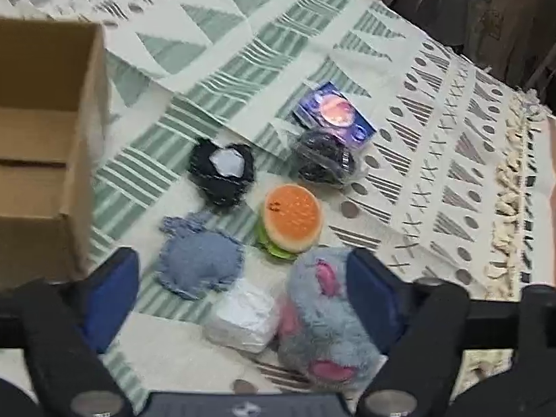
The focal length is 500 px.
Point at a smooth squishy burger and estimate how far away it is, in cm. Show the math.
Pixel: (292, 220)
Edges: (285, 260), (295, 184)
Size in pixels = sqrt((295 - 285)^2 + (260 - 184)^2) = 77 px
True size: about 5.9 cm
Depth = focal length * true size / size in pixels = 500 * 5.9 / 77 = 38.3 cm
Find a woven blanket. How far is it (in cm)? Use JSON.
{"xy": [250, 24], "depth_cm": 58.2}
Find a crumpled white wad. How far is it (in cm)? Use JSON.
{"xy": [242, 318], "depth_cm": 30.1}
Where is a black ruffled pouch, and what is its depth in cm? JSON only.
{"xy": [222, 169], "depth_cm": 39.5}
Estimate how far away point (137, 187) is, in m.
0.38
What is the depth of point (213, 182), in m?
0.39
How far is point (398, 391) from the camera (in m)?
0.06
